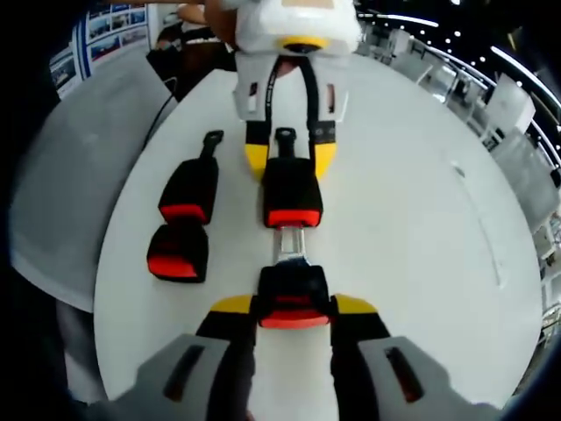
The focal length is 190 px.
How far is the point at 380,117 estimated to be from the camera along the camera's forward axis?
0.316 m

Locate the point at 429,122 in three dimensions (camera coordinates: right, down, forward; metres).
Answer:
(0.417, -0.270, 0.373)

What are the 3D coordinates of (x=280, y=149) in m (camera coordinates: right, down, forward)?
(-0.008, -0.079, 0.218)

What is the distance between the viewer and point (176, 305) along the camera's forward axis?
0.124 meters

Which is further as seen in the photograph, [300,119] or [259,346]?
[300,119]

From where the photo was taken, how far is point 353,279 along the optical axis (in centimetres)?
14.8

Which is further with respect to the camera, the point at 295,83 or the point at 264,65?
the point at 295,83

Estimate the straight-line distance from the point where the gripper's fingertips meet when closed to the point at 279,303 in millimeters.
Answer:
21

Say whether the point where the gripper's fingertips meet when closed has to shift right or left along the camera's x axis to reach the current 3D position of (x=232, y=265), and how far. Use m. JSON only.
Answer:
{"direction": "left", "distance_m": 0.050}

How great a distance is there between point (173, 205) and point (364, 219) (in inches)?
7.19

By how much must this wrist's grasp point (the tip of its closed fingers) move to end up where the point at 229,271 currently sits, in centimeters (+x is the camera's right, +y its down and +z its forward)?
(-5.3, -1.4, 2.0)

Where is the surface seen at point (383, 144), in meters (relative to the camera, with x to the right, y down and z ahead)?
(0.158, -0.115, 0.260)

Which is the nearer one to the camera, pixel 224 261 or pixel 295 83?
pixel 224 261

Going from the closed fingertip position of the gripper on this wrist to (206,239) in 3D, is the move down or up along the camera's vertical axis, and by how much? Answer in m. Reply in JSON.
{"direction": "up", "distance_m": 0.040}

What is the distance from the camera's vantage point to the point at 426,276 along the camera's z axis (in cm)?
14.9

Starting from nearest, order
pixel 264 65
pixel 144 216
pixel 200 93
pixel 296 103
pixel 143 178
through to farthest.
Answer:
pixel 264 65, pixel 144 216, pixel 143 178, pixel 296 103, pixel 200 93

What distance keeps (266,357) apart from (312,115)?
20.4cm

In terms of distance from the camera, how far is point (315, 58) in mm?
105

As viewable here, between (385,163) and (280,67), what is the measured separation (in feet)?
0.628

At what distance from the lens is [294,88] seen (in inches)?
14.06

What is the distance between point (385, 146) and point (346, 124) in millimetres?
75

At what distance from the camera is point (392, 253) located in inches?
6.39

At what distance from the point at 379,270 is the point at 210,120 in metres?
0.321

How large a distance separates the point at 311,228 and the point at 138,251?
0.180m

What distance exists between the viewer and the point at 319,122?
14.6cm

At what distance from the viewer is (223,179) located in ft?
0.645

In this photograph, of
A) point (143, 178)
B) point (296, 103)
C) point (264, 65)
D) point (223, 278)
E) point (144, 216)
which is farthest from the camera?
point (296, 103)
